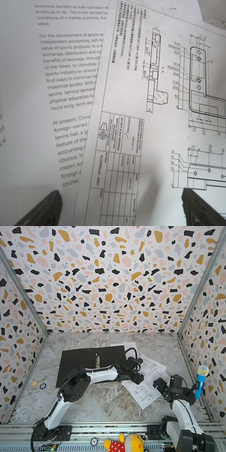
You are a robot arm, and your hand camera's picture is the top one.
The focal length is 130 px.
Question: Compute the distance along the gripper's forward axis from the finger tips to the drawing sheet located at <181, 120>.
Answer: Approx. 5.5 cm.

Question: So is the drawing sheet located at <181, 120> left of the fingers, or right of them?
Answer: Right.

